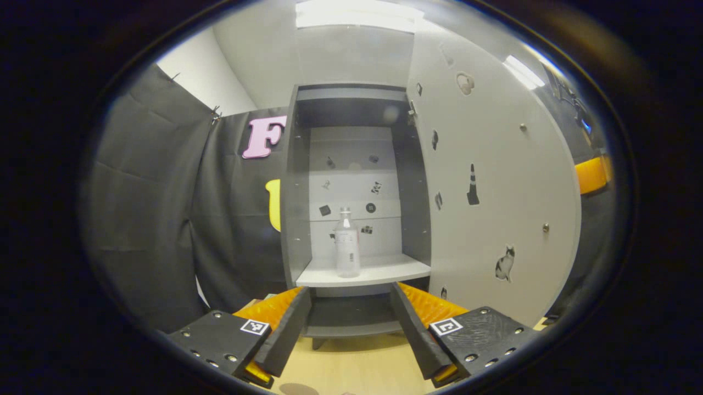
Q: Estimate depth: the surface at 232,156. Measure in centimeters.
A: Roughly 56.8 cm from the viewpoint.
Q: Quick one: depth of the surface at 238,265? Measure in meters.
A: 0.480 m, roughly.
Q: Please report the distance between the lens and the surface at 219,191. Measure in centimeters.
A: The camera is 52.9 cm from the surface at 219,191.
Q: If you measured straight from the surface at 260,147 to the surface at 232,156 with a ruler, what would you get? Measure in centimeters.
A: I get 12.5 cm.
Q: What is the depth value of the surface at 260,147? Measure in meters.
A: It's roughly 0.600 m from the lens.
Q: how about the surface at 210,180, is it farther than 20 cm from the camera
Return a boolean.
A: true
